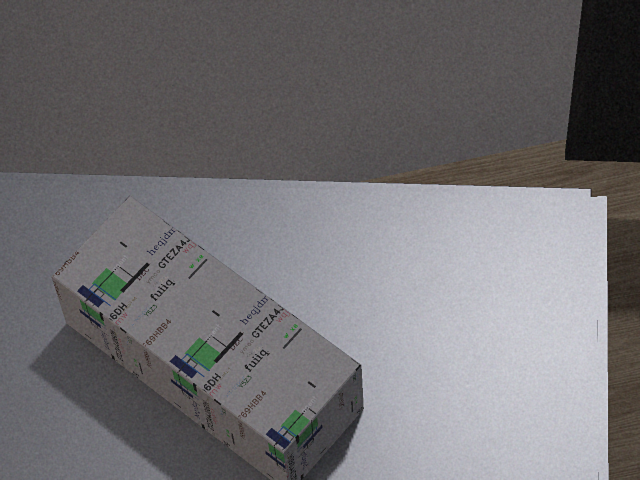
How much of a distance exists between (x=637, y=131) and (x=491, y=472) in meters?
0.443

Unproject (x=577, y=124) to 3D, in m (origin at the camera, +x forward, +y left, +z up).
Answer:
(1.841, -0.210, 0.094)

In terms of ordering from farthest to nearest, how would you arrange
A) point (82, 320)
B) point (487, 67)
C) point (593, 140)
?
point (487, 67) > point (593, 140) > point (82, 320)

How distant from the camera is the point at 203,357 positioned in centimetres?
147.0

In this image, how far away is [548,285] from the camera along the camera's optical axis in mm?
1566

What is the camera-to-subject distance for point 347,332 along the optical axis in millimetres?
1555

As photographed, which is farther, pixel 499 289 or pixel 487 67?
pixel 487 67

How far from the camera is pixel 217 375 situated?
1463 millimetres

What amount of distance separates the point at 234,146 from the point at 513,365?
1.538 m

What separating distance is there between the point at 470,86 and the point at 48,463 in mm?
1641

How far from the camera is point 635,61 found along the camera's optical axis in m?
1.751

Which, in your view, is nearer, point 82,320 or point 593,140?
point 82,320

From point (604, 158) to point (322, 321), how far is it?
0.423 metres

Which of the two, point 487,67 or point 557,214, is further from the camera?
point 487,67

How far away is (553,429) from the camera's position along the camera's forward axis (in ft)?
4.975

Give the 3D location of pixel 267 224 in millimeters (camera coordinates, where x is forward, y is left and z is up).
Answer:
(1597, 37, 11)

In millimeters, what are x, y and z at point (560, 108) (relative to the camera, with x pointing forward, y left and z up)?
(3051, -325, 178)

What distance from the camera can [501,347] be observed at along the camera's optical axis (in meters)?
1.546

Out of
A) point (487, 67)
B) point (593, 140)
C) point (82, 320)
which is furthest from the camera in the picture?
point (487, 67)

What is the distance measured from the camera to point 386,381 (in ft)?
5.043

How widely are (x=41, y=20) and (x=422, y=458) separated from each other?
176.0 centimetres

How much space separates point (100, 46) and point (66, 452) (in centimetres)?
166.0

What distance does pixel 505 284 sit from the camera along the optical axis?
1.568 m
